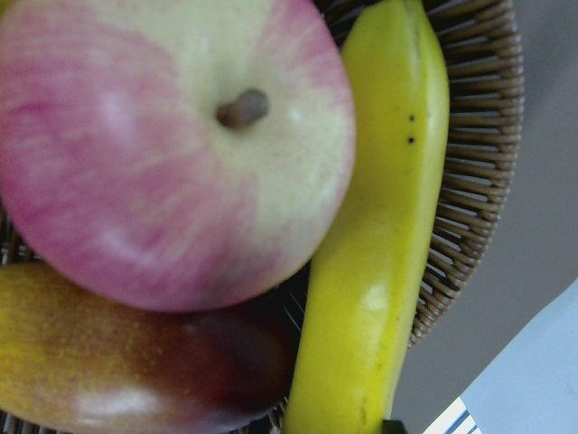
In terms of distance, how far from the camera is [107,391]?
119 mm

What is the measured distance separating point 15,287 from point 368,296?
0.11 meters

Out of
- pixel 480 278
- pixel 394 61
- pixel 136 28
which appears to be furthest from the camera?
pixel 480 278

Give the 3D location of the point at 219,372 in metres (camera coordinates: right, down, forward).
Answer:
(-0.021, 0.048, 0.127)

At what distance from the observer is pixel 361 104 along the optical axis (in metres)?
0.10

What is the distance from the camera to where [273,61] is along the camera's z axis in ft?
0.27

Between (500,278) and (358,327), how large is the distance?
0.14m

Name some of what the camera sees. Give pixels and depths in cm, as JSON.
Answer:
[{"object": "wicker basket", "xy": [474, 181], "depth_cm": 15.0}, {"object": "pink-and-green apple", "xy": [172, 146], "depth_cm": 7.4}, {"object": "red-yellow fruit", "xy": [118, 371], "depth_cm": 11.9}]

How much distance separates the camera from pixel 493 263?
0.729 ft

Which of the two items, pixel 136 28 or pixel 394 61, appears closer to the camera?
pixel 136 28

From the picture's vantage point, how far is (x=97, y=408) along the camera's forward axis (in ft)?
0.39

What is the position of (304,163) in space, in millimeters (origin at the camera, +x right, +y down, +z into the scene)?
(3, -11, 88)

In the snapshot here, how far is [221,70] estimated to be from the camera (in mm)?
77

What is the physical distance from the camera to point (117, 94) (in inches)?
2.73

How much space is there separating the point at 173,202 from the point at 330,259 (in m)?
0.06

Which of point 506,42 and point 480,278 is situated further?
point 480,278

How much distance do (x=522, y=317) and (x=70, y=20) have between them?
0.886ft

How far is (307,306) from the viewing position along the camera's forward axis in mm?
132
